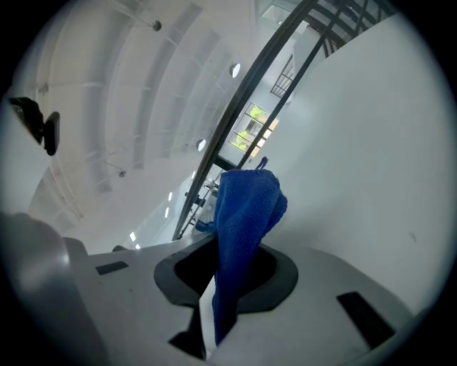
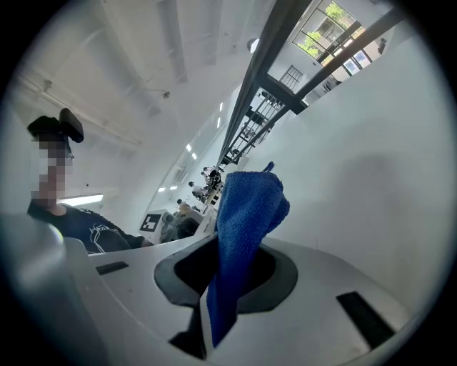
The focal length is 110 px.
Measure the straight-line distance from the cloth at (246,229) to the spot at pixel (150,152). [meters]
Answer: 3.75 m
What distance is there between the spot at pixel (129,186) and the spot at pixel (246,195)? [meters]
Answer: 4.06 m
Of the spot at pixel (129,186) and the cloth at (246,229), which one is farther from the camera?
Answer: The spot at pixel (129,186)
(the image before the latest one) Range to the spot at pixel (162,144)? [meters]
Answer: 3.59 m
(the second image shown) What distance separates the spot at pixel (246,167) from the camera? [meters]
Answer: 0.58 m
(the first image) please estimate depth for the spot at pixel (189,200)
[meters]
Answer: 0.90 m
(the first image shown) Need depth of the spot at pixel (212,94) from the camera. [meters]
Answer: 4.22 m
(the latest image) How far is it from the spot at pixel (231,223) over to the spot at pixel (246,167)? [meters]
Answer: 0.52 m
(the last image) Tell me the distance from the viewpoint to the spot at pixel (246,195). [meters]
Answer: 0.09 m
